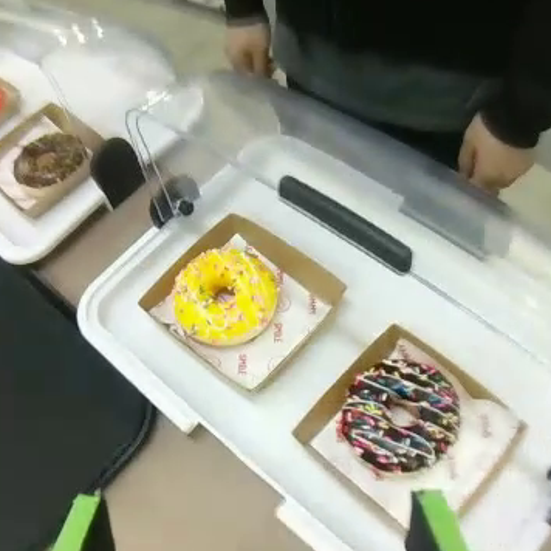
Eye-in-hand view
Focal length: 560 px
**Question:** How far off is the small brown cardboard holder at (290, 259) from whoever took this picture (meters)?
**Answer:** 0.500 m

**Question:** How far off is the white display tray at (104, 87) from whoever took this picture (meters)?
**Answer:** 0.456 m

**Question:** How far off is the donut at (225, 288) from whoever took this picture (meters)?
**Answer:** 0.499 m

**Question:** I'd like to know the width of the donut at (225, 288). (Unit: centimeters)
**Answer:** 9.1 cm

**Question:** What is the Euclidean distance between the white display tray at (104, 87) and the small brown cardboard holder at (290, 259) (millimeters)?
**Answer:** 229 mm

